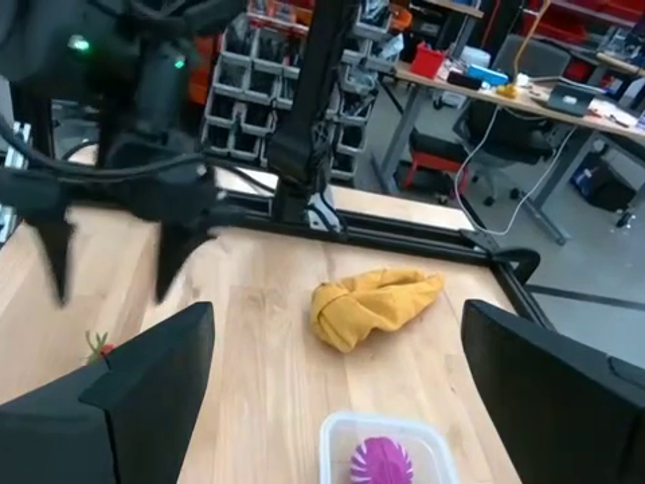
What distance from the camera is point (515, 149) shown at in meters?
2.879

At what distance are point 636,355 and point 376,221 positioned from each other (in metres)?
2.141

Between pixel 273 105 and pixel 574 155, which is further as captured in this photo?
pixel 574 155

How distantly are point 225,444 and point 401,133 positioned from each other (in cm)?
257.9

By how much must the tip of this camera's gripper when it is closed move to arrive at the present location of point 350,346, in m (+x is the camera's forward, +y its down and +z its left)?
(0.398, 0.101, -0.028)

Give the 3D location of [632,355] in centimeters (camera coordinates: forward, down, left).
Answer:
(221.0, 55.5, -150.8)

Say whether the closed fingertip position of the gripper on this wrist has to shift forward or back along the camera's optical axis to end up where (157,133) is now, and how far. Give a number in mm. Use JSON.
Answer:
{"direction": "forward", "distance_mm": 188}

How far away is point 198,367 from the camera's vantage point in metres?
0.090

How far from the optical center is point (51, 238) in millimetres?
279

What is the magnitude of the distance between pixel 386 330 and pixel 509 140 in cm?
262.7

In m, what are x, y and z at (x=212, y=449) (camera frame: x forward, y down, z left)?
(0.386, 0.188, 0.099)

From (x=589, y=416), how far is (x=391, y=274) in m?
0.542

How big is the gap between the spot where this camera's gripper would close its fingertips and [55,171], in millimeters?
255

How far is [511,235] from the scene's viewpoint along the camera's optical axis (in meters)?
2.838

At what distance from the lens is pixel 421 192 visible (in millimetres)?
2834

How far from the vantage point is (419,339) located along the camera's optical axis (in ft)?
1.906

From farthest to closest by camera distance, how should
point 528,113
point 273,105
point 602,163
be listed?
point 602,163
point 528,113
point 273,105

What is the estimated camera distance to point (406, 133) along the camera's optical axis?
2751mm

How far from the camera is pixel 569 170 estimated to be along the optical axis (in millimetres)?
2957

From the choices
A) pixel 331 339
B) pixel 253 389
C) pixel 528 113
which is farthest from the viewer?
pixel 528 113

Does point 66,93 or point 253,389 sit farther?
point 253,389

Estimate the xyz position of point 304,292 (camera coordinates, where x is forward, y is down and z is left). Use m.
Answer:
(0.587, 0.068, 0.026)

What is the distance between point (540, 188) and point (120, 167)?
129.19 inches

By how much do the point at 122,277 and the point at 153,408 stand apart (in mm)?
494

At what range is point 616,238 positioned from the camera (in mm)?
3275

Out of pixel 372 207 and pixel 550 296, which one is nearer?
pixel 372 207

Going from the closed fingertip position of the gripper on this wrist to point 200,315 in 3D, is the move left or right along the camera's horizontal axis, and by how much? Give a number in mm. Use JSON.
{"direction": "left", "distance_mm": 30}
